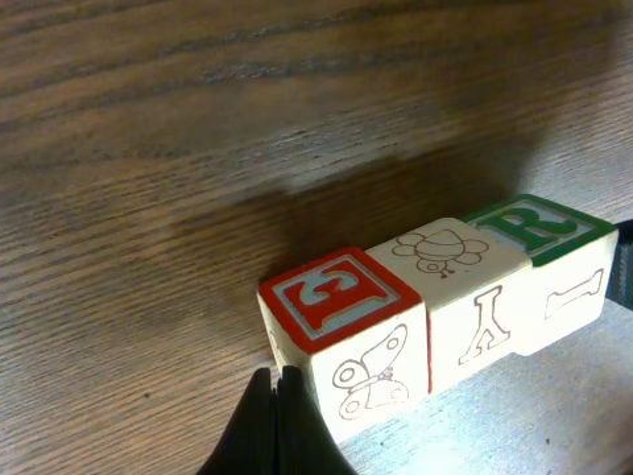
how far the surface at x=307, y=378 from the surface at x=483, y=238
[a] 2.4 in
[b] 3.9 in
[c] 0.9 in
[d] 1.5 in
a
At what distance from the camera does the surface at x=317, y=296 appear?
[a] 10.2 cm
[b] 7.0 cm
a
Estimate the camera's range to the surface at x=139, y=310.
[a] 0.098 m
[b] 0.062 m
a
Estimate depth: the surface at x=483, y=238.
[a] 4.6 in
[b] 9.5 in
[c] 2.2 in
a
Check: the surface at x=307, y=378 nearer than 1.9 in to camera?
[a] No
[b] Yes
a
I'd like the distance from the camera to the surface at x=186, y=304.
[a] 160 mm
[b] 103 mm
b
